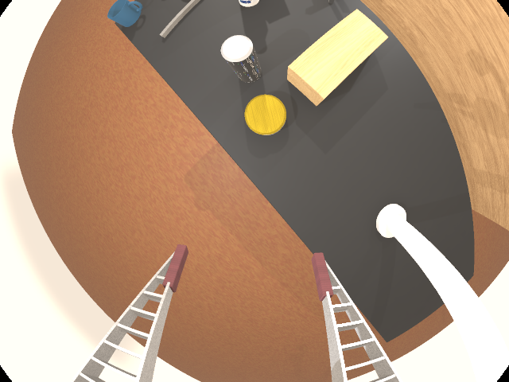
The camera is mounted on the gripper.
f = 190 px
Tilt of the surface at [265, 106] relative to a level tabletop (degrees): 0
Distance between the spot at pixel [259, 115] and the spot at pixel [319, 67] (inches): 6.0
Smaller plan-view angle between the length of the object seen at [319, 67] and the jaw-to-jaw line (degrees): 50
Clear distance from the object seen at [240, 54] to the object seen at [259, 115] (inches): 1.6
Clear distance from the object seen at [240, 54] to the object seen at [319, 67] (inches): 2.3
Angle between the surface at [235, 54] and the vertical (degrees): 89
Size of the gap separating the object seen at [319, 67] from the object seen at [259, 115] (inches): 2.0
